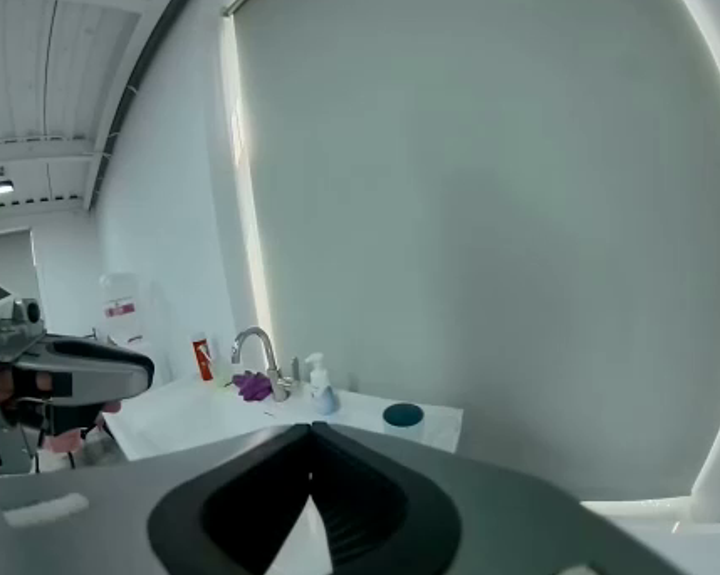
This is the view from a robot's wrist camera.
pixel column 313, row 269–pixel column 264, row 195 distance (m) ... 0.363
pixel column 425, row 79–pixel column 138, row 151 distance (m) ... 1.821
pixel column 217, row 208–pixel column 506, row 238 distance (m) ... 0.916
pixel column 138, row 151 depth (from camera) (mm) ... 1204
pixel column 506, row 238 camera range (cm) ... 56.3
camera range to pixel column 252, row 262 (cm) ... 95.0
